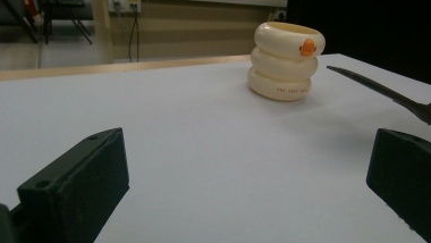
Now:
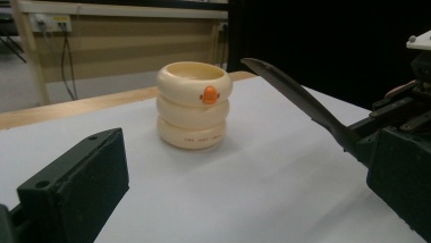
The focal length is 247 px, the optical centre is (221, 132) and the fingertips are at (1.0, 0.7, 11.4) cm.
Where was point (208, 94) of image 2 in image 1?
[306, 46]
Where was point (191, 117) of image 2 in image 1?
[285, 68]
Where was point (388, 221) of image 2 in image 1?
out of view
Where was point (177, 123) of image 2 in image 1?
[271, 73]
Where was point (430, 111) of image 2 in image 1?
out of view
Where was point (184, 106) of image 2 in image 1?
[280, 57]
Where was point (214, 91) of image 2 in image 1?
[312, 44]
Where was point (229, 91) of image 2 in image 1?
[322, 49]
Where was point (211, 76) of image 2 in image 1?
[307, 32]
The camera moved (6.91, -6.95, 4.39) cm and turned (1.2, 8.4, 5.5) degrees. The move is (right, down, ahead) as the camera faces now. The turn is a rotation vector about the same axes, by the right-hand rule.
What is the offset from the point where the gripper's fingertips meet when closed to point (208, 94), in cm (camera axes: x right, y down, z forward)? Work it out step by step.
Match in image 1: (306, 46)
Lens distortion: small
Corrected for the turn = (306, 46) rotated by (-1.2, -8.4, -5.5) degrees = (259, 49)
Shift in x = 259 − 208 = 51 px
Pixels from centre = 259 − 221 = 38 px
Depth = (focal length × move right − pixels from centre × move ahead) / shift = (247 × 6.91 − 38 × 4.39) / 51 = (1706.77 − 166.82) / 51 = 1539.95 / 51 = 30.2 cm
Right of the camera = (x − centre x) × depth / focal length = (208 − 221) × 30.2 / 247 = -1.6 cm
Down from the camera = (y − centre y) × depth / focal length = (94 − 132) × 30.2 / 247 = -4.6 cm
Offset = (right, down, depth) − fingertips = (-1.6, -4.6, 30.2) − (1.0, 0.7, 11.4) = (-2.6, -5.3, 18.8) cm
Between the fingers? no
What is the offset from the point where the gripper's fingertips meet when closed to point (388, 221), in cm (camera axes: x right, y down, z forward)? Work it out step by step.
Match in image 1: out of view, so can't triangulate
Estimated depth ≈ 27.1 cm
Right of the camera ≈ 18.6 cm
Down from the camera ≈ 9.9 cm
Offset = (right, down, depth) − fingertips = (18.6, 9.9, 27.1) − (1.0, 0.7, 11.4) = (17.6, 9.2, 15.7) cm
Between the fingers? no
